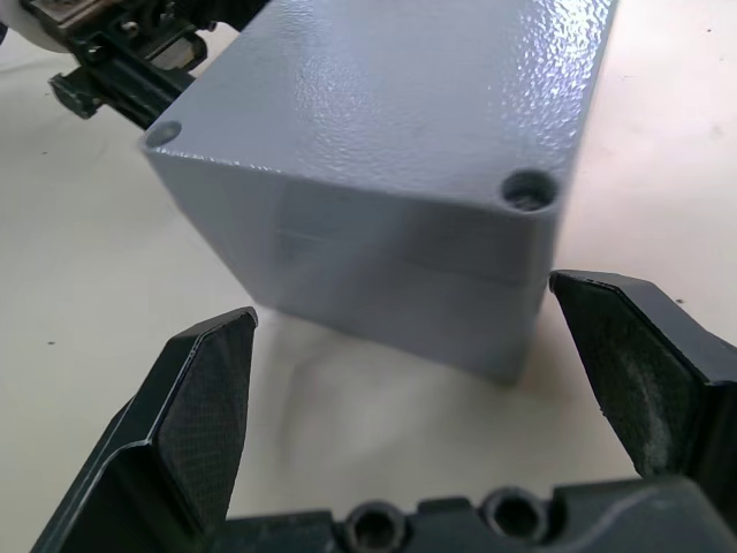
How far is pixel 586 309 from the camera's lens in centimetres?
8.9

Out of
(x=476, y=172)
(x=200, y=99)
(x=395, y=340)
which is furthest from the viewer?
(x=395, y=340)

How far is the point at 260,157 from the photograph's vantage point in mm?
81

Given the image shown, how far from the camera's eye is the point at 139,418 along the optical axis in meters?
0.064

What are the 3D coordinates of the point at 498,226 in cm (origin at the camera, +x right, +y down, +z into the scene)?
(2.0, -0.8, 7.0)

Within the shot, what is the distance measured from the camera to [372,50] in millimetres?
92

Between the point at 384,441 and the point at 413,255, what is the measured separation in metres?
0.051

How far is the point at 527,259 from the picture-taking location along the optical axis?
0.074 meters

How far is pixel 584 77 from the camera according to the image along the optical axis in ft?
0.264

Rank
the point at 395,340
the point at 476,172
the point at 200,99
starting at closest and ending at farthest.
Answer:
the point at 476,172
the point at 200,99
the point at 395,340

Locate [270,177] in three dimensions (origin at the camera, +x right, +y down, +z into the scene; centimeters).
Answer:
(-1.8, -1.8, 8.1)

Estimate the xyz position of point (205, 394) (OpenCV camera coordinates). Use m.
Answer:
(-0.027, 0.020, 0.075)

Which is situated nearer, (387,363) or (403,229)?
(403,229)

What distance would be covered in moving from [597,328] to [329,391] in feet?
0.219

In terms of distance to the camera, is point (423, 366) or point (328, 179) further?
point (423, 366)

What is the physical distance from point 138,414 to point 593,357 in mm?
81

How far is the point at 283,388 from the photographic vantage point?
0.121 m

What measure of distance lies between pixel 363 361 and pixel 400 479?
3.2 cm

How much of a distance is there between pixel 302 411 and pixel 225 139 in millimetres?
69

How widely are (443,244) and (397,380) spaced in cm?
5.1

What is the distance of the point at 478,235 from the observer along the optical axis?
0.074m

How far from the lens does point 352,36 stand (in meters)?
0.096

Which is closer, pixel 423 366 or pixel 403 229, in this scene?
pixel 403 229
